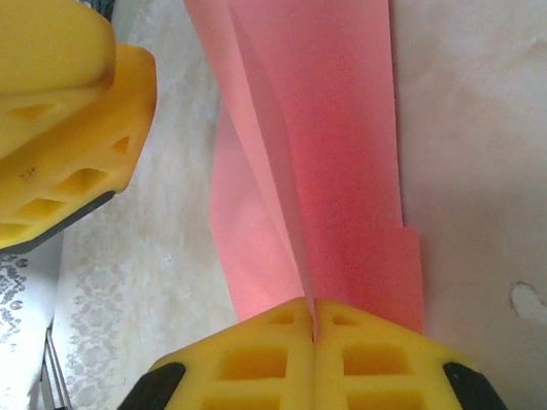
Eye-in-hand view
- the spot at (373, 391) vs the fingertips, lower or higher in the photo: lower
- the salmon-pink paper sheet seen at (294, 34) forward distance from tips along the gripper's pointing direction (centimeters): 7.0
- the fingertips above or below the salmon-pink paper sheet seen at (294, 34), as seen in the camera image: below
